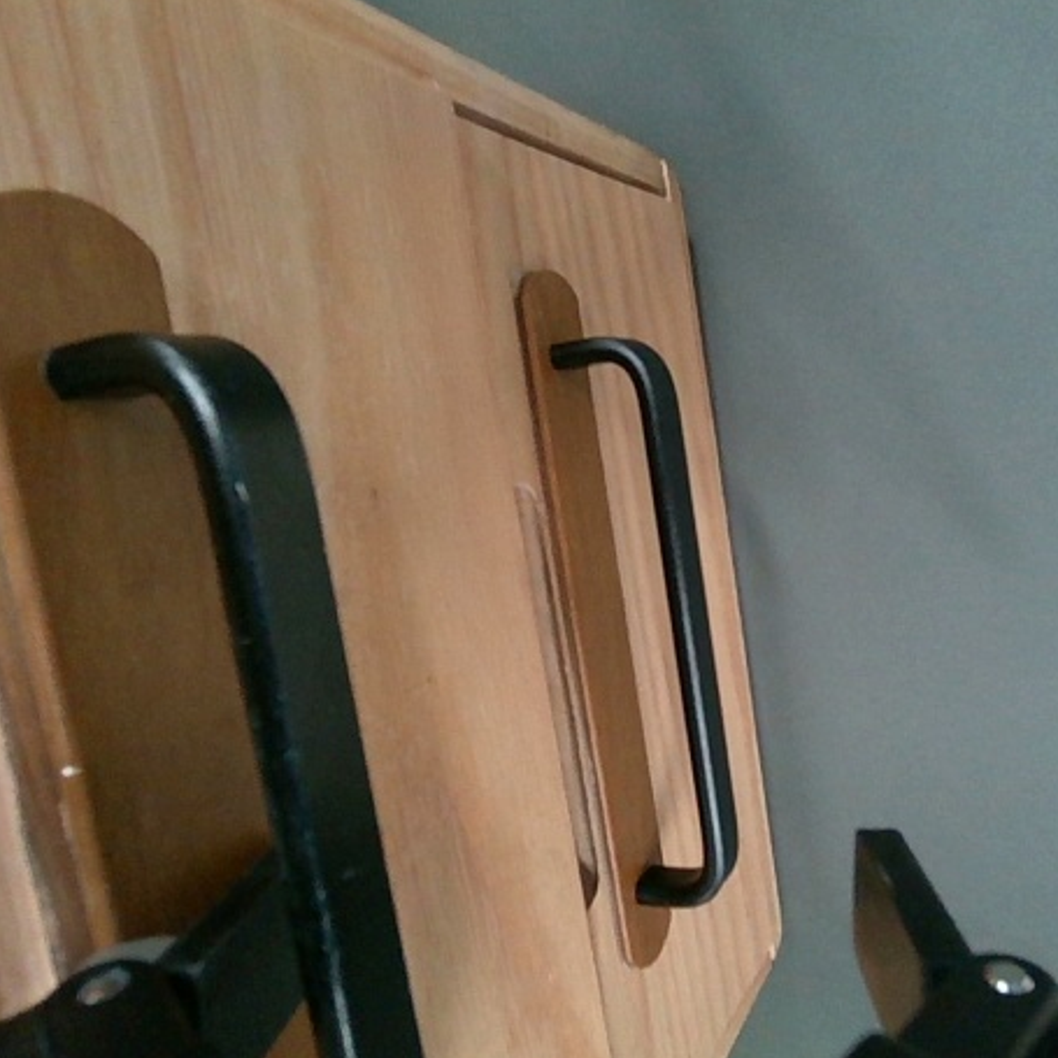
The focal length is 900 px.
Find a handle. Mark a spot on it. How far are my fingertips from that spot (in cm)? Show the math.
Where the fingertips would meet: pixel (579, 846), depth ≈ 15.5 cm
Handle: pixel (231, 408), depth ≈ 10.5 cm
Ahead = object depth - fingertip depth = 10.5 - 15.5 = -5.0 cm
Right of the fingertips ≈ -3.8 cm
Down from the fingertips ≈ -6.9 cm
Straight-line distance = √(ahead² + right² + down²) = √((-5.0)² + (-3.8)² + (-6.9)²) = 9.3 cm
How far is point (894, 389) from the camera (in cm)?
34.0
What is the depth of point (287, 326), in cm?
15.9
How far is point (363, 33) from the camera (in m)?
0.187
